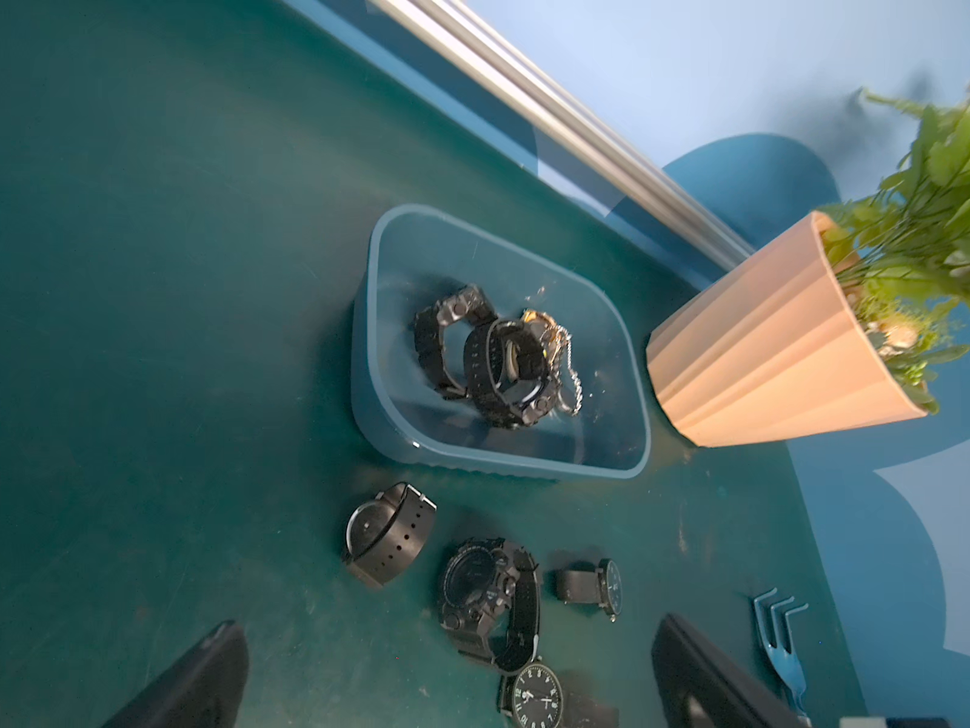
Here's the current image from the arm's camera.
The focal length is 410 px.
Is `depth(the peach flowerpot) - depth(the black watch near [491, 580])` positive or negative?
positive

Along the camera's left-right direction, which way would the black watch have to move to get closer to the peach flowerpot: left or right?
right

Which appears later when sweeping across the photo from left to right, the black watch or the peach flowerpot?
the peach flowerpot

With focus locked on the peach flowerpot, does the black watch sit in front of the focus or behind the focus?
in front of the focus

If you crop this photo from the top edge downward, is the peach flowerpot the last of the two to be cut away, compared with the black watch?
no

